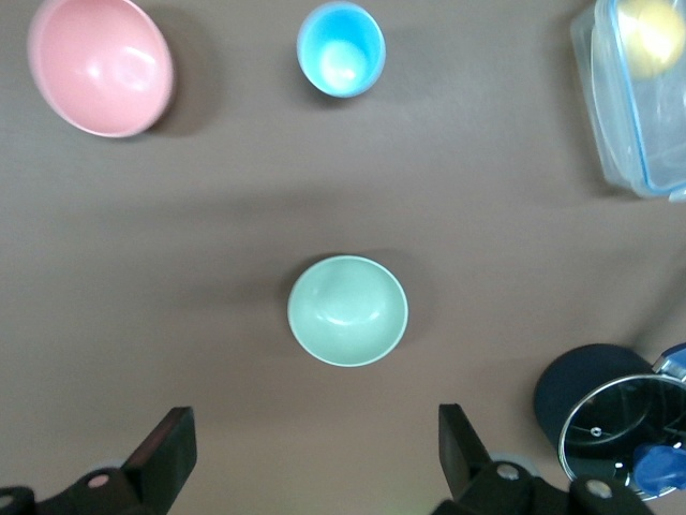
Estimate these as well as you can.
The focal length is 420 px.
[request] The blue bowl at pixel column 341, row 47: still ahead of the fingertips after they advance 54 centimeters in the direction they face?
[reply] No
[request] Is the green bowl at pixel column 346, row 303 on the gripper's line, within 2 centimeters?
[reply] No
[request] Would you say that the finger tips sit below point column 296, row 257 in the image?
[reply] Yes
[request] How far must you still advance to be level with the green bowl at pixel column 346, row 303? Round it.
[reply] 35 centimeters
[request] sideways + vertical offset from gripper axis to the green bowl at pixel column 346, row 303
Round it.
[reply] 2 centimeters right, 4 centimeters down
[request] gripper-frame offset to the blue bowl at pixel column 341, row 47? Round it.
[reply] 1 centimeter right, 25 centimeters up, 30 centimeters forward
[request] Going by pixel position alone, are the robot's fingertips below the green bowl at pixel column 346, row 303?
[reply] Yes
